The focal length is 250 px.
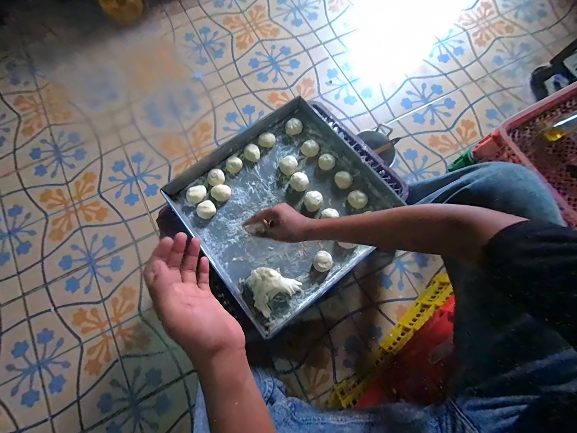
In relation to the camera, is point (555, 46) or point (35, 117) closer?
point (35, 117)

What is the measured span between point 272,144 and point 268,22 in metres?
0.884

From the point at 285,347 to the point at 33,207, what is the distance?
3.514 ft

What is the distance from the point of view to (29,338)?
2.704 ft

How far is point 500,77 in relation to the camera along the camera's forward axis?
1.109 metres

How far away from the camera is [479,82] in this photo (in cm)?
110.4

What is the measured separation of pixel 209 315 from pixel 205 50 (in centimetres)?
125.6

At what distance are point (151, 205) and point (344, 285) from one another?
793mm

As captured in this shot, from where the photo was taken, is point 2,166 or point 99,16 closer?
point 2,166

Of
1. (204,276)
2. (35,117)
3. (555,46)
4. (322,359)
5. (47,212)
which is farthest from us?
(555,46)

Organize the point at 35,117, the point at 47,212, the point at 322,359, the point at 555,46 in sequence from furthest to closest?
the point at 555,46 > the point at 35,117 > the point at 47,212 > the point at 322,359

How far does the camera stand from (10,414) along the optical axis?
2.463 ft

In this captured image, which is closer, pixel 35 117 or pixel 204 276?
pixel 204 276

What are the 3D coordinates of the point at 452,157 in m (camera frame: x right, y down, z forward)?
(0.663, -0.241, 1.000)

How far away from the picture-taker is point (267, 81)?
3.600ft

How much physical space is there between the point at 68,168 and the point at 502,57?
6.337ft

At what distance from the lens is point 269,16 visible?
3.956ft

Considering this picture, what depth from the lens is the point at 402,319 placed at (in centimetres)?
84.5

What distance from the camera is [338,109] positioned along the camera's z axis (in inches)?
41.91

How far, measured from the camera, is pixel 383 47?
3.953 ft

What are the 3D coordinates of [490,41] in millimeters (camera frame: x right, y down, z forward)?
(936, -810, 1144)

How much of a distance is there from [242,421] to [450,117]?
4.096 feet

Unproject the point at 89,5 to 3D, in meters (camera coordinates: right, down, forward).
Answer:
(-0.869, -0.921, 1.078)
